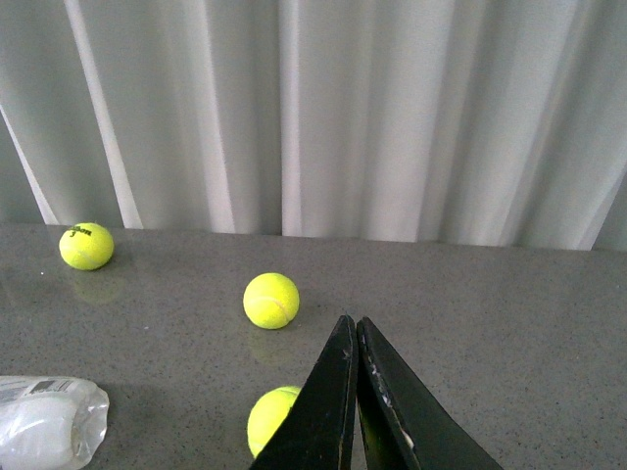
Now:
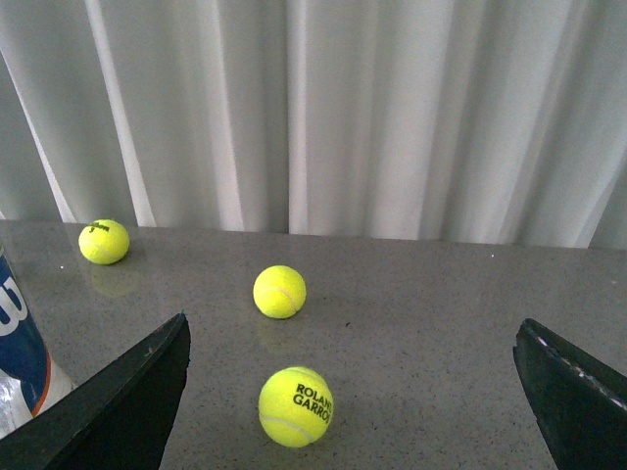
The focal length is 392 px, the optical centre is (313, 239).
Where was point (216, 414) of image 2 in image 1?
[202, 436]
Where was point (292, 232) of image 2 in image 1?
[285, 234]
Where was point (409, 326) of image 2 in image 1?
[407, 336]
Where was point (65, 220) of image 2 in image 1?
[47, 222]
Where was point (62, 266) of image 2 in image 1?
[42, 272]
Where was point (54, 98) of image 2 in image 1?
[32, 94]
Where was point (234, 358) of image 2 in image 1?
[223, 373]
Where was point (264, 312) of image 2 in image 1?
[255, 323]
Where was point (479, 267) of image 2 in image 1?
[480, 271]
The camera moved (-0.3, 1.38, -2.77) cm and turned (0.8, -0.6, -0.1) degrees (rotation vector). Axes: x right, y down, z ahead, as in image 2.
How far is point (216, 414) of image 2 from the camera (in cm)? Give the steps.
Same point in image 1: (202, 436)
Lens distortion: small
With the camera's turn undone = (202, 436) rotated by (-0.8, 0.6, 0.1) degrees = (205, 442)
Parallax in y = 442 - 414 = 28 px
Pixels from centre = 442 - 239 = 203 px
Depth = (focal length · move down - pixels from centre · move ahead) / parallax = (392 · 1.38 - 203 · (-2.77)) / 28 = (540.96 - (-562.31)) / 28 = 1103.27 / 28 = 39.4 cm
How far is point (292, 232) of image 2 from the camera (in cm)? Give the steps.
Same point in image 1: (285, 234)
Lens distortion: small
With the camera's turn undone = (285, 234) rotated by (-0.8, 0.6, 0.1) degrees = (289, 239)
Parallax in y = 239 - 232 = 7 px, too small to triangulate
Estimated depth ≈ 72.8 cm
